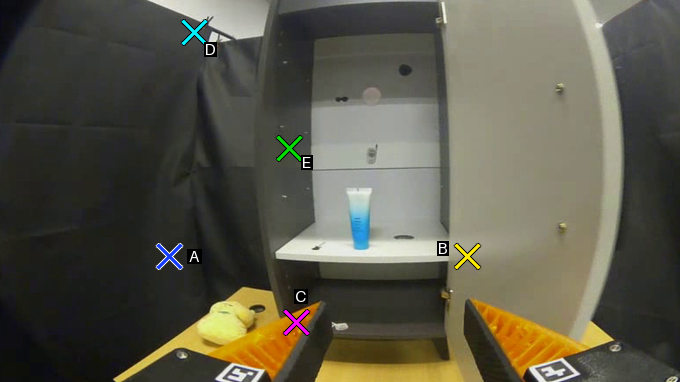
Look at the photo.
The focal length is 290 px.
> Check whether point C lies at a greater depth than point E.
No.
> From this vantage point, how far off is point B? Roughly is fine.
0.35 m.
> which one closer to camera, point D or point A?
Point A.
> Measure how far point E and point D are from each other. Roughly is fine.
1.20 m.
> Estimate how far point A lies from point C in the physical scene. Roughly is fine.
1.09 m.
